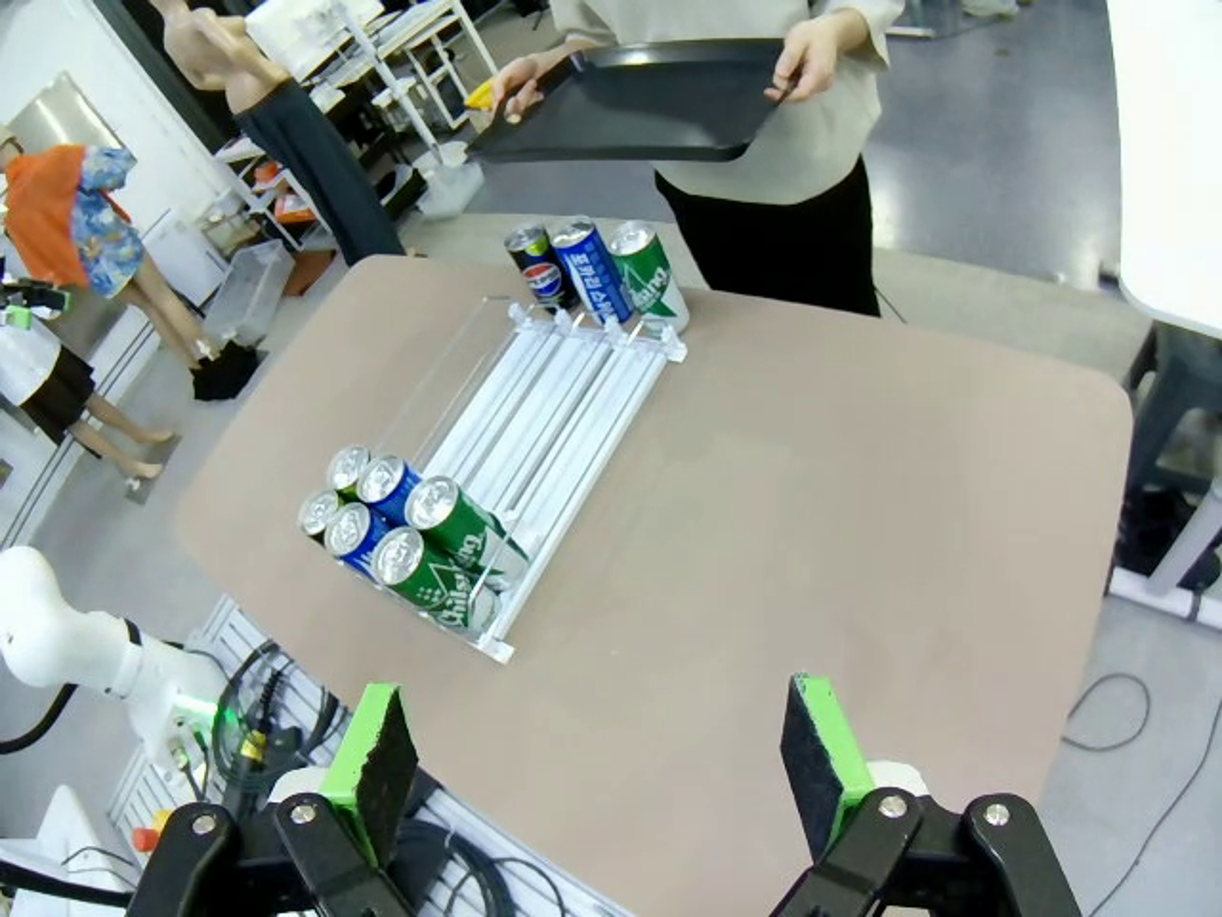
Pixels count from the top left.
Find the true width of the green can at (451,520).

approx. 4.7cm

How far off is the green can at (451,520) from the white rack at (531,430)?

approx. 22.5cm

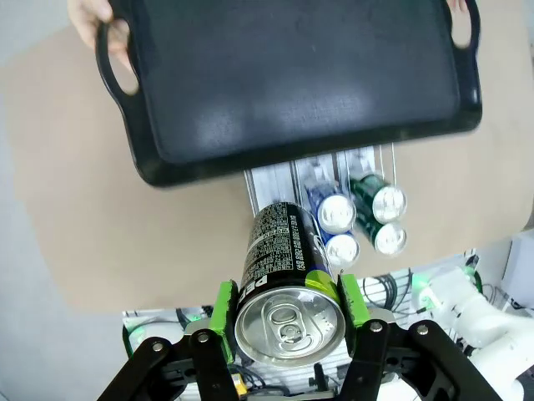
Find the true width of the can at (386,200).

approx. 4.4cm

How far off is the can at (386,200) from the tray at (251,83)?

approx. 23.1cm

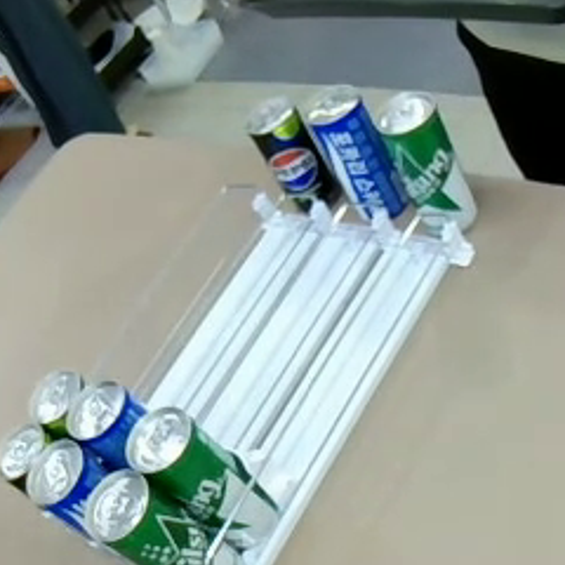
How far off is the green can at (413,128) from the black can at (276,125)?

approx. 16.1cm

